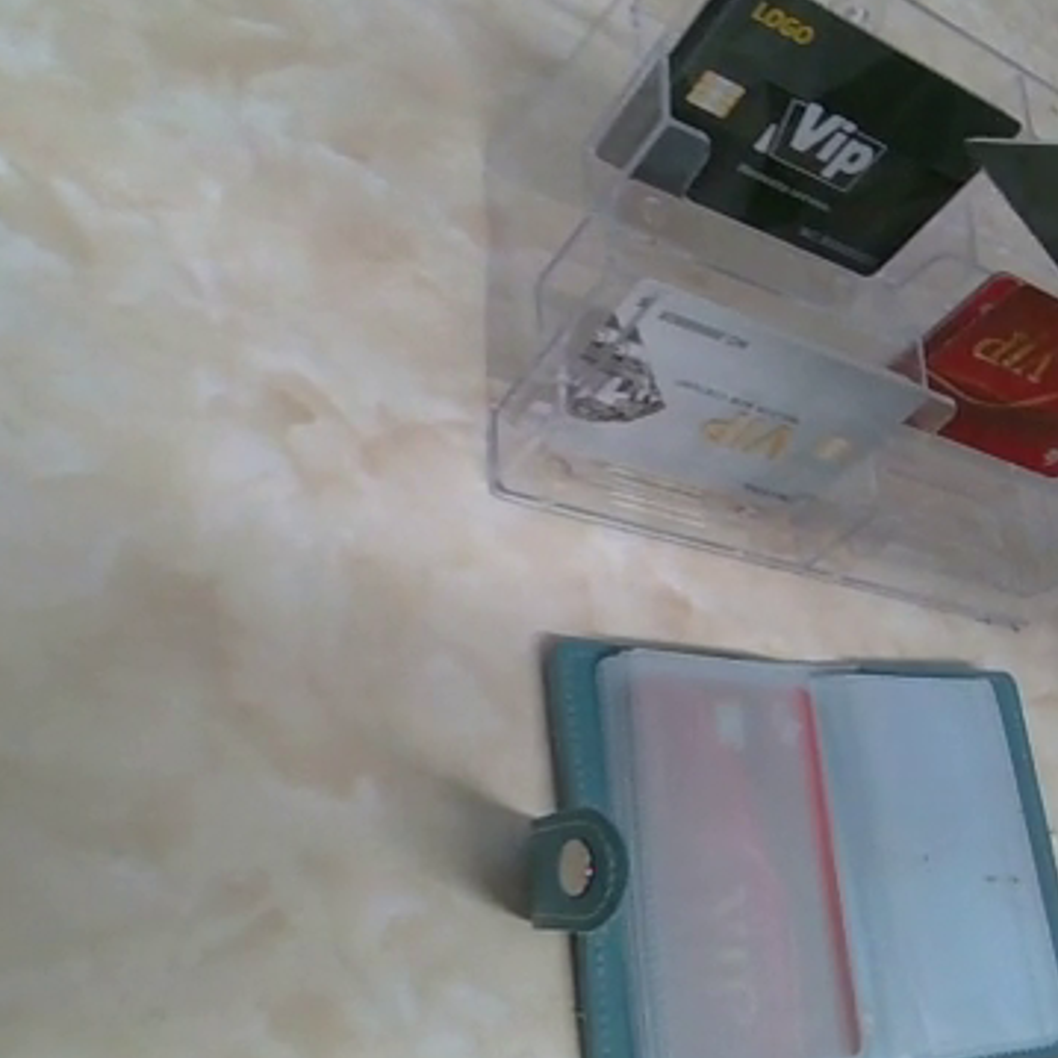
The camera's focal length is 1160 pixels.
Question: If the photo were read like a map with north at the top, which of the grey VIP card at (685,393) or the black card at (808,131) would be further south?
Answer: the grey VIP card

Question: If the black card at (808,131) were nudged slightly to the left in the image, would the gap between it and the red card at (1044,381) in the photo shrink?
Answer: no

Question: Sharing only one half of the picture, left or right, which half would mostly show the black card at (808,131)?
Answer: right

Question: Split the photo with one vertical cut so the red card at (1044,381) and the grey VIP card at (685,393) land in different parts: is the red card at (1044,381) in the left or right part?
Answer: right

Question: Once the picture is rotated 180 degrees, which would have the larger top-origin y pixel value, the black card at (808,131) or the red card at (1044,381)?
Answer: the black card

